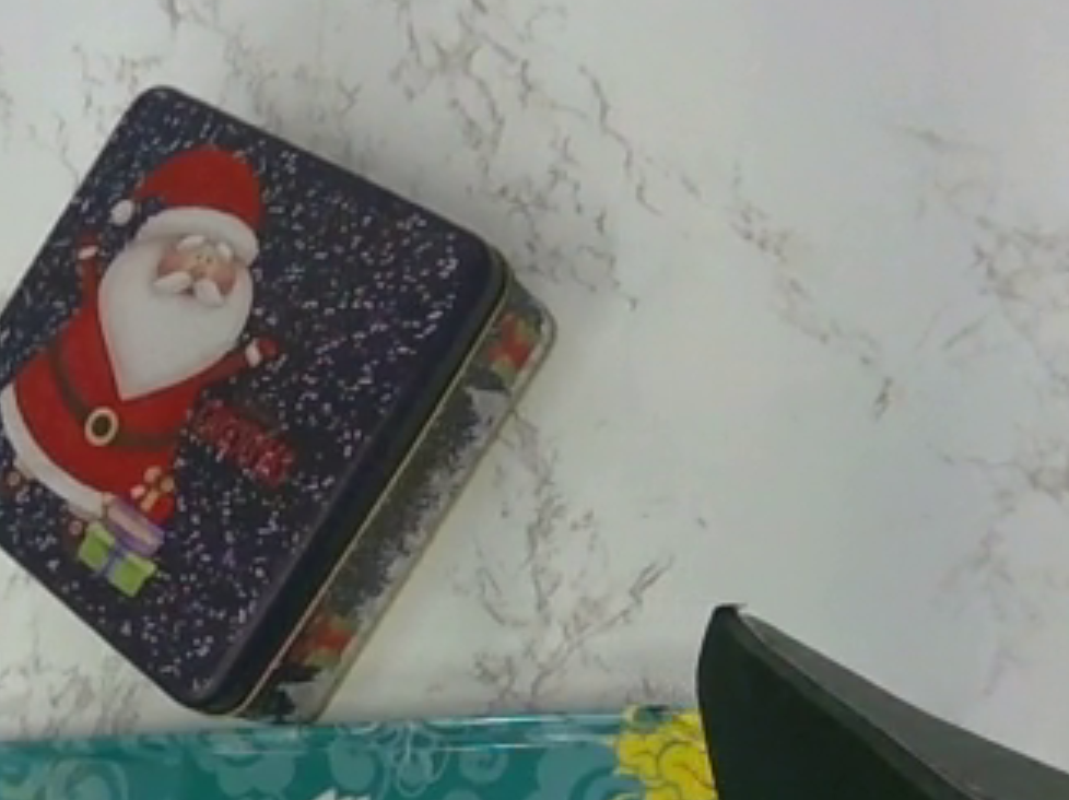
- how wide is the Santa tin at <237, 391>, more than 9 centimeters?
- Yes.
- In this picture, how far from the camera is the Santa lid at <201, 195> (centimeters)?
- That's 43.6 centimeters.
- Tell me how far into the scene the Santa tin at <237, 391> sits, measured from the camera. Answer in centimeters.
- Estimated at 40.5 centimeters.
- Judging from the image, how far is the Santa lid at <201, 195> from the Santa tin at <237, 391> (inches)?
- 3.0 inches or so.
